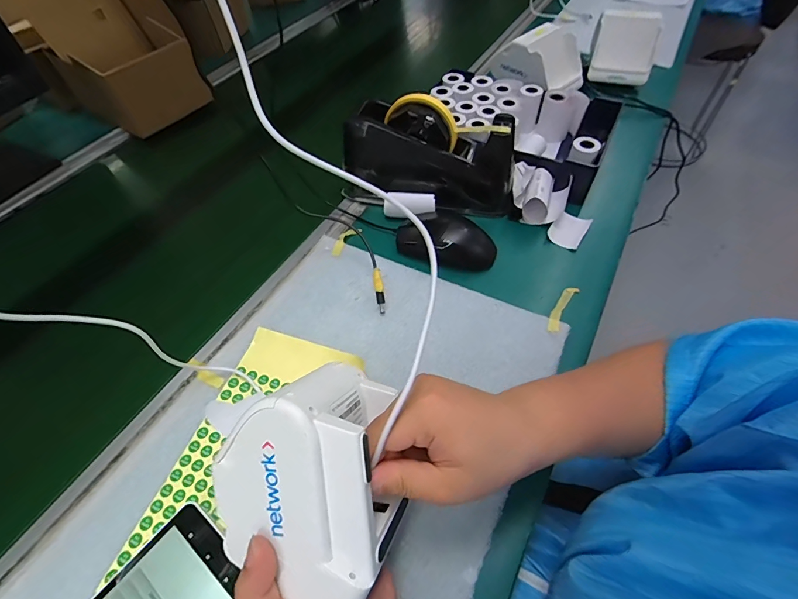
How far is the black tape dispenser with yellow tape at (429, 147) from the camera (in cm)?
47.8
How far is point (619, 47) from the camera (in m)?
0.61
